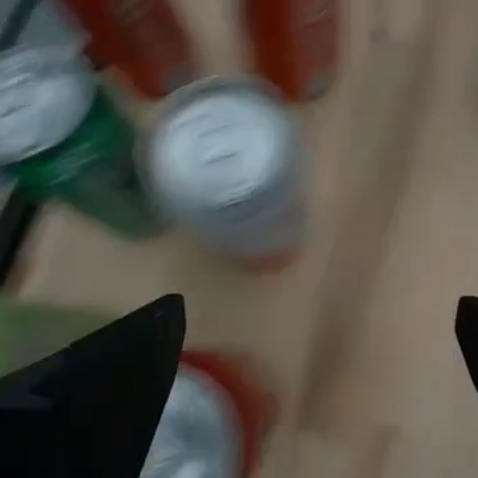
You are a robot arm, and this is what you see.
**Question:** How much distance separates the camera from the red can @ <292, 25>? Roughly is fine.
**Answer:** 8 inches.

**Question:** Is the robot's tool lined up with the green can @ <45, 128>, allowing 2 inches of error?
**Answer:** No.

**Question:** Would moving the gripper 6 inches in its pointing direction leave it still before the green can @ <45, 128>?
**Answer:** No.

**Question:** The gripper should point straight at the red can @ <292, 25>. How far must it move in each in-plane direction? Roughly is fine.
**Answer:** 0 inches to the left, 3 inches up.

